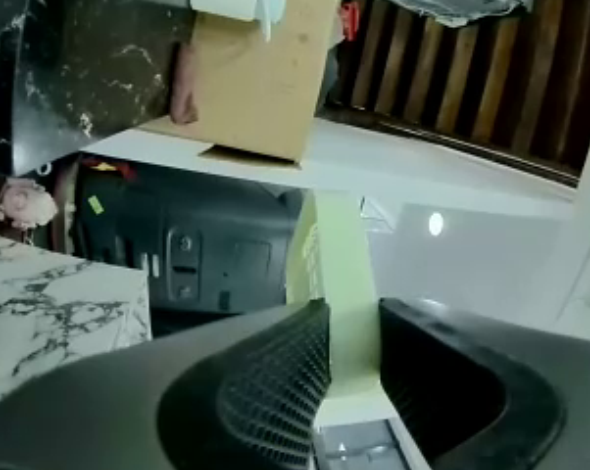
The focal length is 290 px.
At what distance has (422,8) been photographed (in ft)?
3.632

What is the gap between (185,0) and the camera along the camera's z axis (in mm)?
450

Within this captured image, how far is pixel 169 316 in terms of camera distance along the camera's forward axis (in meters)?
1.389

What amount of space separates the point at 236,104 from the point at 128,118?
312mm

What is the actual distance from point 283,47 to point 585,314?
6.956ft

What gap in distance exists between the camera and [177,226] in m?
1.114

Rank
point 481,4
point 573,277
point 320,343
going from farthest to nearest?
point 573,277
point 481,4
point 320,343

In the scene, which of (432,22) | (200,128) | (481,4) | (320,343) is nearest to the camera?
(320,343)

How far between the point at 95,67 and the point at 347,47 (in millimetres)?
2724

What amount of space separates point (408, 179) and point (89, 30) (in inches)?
39.81

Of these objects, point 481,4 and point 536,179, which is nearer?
point 481,4

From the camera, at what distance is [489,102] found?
1.585 m

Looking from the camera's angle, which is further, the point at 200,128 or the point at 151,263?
the point at 151,263

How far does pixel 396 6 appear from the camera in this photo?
1878mm

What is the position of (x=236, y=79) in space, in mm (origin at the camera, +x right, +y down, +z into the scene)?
(-148, -351, 624)

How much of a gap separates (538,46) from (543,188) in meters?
0.936

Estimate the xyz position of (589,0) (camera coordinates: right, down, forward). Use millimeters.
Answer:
(1725, -1303, 842)

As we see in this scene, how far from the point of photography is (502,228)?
178.7cm

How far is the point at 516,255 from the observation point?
1661mm

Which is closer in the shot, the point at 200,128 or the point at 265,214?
the point at 200,128

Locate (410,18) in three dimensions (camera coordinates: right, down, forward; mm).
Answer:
(918, -1772, 1878)

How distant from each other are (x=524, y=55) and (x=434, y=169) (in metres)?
1.173

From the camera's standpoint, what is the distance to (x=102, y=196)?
1.037 m
